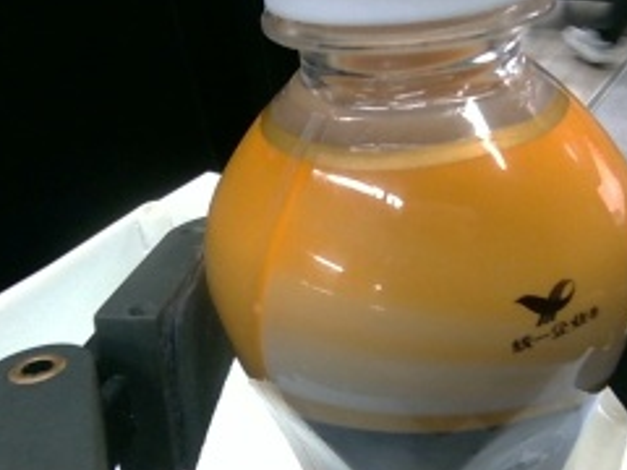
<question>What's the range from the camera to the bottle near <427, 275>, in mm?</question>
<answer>~59 millimetres.</answer>
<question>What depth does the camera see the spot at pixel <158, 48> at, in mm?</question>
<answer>~1267 millimetres.</answer>
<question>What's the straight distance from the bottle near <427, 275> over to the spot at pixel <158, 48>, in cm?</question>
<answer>~132.1 centimetres.</answer>
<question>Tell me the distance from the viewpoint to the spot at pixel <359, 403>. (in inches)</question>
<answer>~2.6 inches.</answer>
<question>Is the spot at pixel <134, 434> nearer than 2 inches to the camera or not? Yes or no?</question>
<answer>No.</answer>
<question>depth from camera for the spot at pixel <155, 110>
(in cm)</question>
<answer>~130.0 centimetres.</answer>
